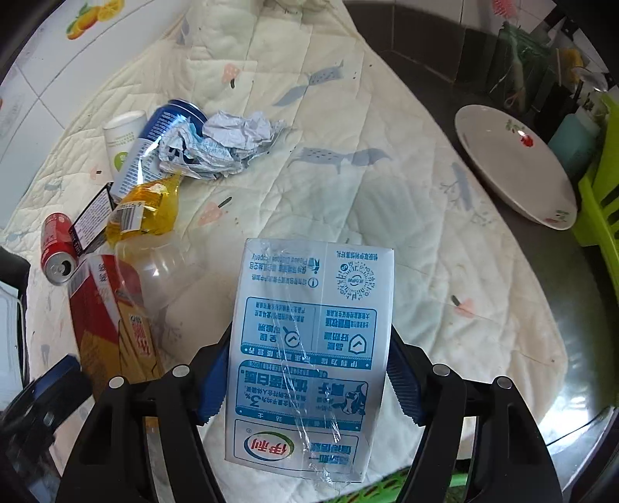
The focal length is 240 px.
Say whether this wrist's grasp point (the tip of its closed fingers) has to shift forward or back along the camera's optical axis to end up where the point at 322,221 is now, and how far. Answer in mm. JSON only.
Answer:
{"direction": "forward", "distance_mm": 53}

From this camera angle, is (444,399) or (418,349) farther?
(418,349)

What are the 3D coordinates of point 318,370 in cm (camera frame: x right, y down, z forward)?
(0.3, 4.0, 8.3)

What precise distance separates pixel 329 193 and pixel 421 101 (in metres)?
0.22

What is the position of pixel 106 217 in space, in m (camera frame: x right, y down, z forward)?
(-0.214, -0.049, 0.181)

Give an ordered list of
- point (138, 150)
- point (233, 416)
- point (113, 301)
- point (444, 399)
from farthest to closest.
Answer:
point (138, 150) → point (113, 301) → point (233, 416) → point (444, 399)

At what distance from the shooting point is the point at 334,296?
0.296 ft

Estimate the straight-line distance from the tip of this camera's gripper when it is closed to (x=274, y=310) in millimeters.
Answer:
45

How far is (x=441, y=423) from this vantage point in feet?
0.16

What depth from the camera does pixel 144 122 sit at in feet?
0.56

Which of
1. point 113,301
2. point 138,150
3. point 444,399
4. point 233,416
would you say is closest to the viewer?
point 444,399

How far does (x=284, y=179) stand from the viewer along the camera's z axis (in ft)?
0.66

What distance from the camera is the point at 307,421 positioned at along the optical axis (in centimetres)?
7.8

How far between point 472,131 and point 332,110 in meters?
0.16

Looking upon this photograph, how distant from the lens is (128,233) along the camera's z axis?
137 millimetres

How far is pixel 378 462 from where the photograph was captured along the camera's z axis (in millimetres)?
115

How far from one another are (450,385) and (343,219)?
0.14 meters

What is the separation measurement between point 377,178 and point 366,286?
0.13 m

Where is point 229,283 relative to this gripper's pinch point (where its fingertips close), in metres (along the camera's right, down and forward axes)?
(-0.062, -0.021, 0.045)

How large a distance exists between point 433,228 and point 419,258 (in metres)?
0.03

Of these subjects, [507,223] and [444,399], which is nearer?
[444,399]

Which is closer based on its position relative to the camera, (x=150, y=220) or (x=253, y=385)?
(x=253, y=385)

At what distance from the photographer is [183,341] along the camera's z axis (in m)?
0.16

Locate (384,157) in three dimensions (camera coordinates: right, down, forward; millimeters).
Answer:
(68, -95, 191)

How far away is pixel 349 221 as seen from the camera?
0.586ft

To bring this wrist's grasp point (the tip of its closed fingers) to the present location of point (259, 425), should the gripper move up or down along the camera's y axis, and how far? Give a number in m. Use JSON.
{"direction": "down", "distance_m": 0.029}
